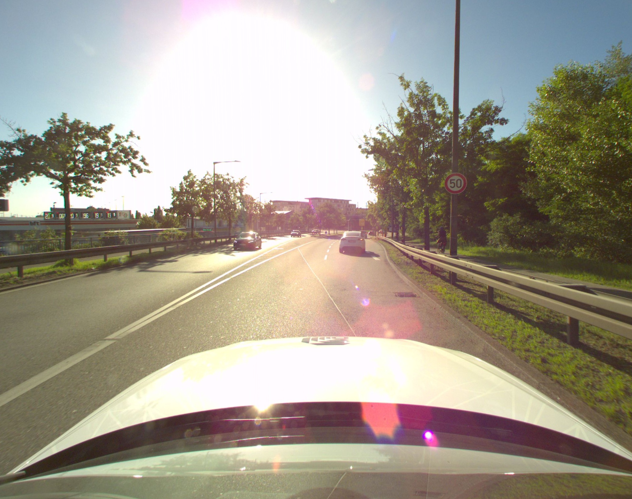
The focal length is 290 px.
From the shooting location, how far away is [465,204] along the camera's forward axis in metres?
25.8

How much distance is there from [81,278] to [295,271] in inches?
282

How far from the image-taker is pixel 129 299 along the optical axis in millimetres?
6774

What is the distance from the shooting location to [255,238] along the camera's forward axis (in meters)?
25.0

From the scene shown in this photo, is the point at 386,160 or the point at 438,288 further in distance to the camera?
the point at 386,160

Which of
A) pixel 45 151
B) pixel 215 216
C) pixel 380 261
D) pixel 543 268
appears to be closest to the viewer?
pixel 543 268

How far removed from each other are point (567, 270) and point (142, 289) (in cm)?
1299

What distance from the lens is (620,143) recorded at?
778 centimetres

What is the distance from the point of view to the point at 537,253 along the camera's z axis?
1432 centimetres

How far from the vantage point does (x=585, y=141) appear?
419 inches

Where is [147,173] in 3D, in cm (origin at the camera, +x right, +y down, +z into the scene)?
(-810, -364, 1368)

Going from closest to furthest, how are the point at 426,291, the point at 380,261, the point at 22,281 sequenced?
the point at 426,291
the point at 22,281
the point at 380,261

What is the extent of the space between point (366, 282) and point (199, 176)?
20.9 meters

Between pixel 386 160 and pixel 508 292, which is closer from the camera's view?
pixel 508 292

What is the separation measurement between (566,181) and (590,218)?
65.4 inches

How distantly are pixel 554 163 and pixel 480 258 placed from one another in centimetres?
598

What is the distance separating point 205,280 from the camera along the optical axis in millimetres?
9236

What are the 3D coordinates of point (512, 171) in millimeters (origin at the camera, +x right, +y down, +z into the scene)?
(14883, -5811, 21124)

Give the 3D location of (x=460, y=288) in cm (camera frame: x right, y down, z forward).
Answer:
(353, 94, 708)

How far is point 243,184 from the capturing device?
36.8m

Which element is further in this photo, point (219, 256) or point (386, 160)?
point (219, 256)

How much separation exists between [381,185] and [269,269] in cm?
1376

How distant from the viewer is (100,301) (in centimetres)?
650
